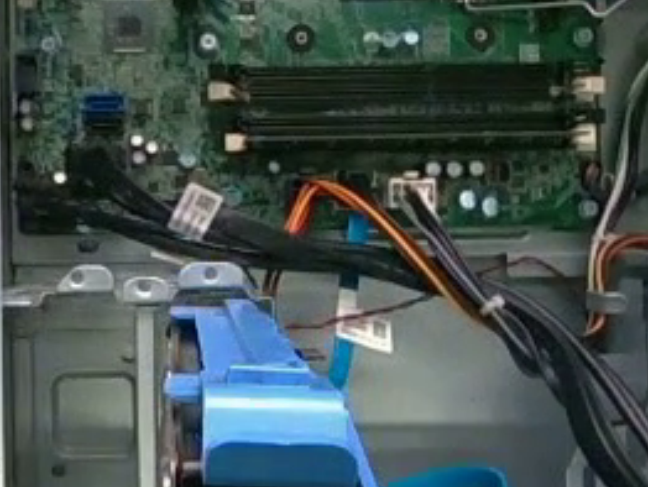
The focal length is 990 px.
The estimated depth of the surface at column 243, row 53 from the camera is 40.7 cm.
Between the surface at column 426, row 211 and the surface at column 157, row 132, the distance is 11.4 cm.
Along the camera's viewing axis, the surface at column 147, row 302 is 26.4 cm out.
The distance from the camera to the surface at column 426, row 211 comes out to 37.8 cm.
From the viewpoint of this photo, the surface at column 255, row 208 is 40.7 cm away.
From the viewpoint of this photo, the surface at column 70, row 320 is 40.8 cm away.
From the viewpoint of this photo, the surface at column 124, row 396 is 41.4 cm away.
